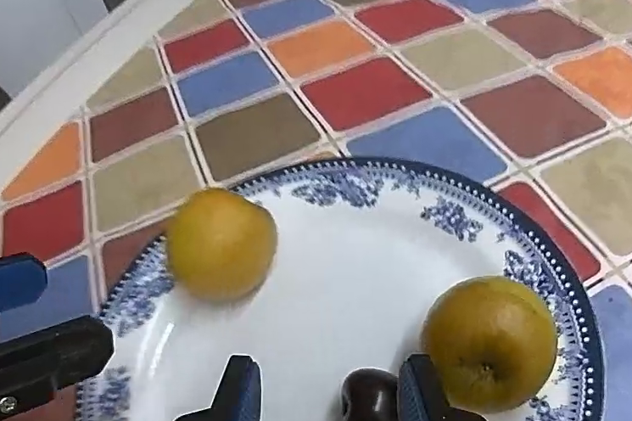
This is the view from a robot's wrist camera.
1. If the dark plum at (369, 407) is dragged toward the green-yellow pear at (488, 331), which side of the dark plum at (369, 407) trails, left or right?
left
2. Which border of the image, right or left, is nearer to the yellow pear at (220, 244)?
left
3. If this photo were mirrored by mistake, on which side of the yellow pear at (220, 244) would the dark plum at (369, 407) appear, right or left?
left
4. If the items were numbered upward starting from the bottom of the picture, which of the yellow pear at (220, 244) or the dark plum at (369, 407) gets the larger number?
the yellow pear
